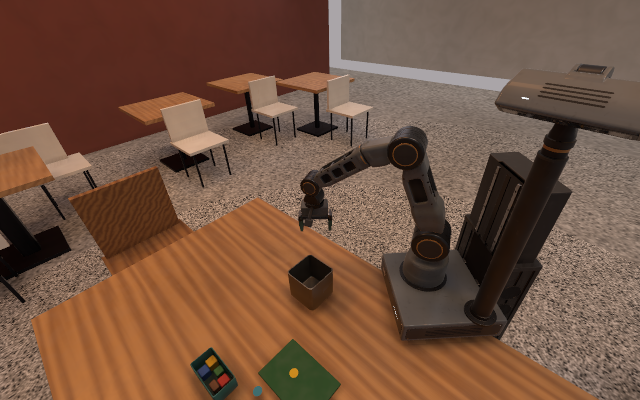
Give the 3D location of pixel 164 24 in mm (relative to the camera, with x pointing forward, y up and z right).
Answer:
(4058, 2433, -2155)

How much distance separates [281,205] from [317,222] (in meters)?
0.443

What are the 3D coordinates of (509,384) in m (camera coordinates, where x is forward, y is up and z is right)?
(0.812, -0.512, 0.526)

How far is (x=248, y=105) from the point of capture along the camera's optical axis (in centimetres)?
426.4

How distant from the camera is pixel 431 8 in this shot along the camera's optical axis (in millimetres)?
6797

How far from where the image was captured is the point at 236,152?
3830 mm

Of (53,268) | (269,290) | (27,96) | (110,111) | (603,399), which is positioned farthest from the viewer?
(110,111)

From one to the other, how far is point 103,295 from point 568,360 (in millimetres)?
2250

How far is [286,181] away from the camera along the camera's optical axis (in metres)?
3.183

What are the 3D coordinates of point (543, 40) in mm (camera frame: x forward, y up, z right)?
(5727, 3120, 4372)

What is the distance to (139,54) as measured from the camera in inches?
156.46

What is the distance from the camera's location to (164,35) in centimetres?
410.6

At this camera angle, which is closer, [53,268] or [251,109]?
[53,268]

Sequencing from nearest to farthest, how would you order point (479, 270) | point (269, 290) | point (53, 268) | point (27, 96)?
1. point (479, 270)
2. point (269, 290)
3. point (53, 268)
4. point (27, 96)

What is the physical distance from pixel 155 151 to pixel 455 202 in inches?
147.72

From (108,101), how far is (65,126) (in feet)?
1.933

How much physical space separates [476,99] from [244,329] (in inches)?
227.61

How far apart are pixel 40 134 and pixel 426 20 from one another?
7.618 meters

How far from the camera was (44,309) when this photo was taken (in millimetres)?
1943

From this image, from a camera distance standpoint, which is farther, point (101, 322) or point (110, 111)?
point (110, 111)

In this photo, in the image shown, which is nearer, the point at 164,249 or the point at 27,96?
the point at 164,249

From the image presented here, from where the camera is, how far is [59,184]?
10.841ft

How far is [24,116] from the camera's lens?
3.385 metres
